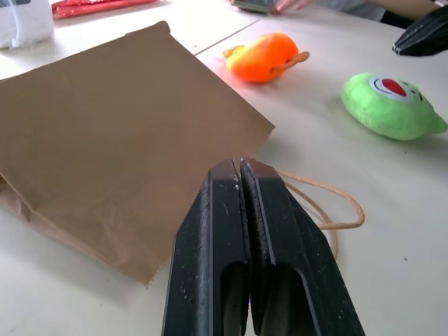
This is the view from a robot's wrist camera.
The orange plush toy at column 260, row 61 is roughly 2.1 inches across.
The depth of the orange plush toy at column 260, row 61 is 14.2 inches.
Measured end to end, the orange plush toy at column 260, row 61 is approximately 3.4 inches.
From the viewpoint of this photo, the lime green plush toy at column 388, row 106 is 12.0 inches away.
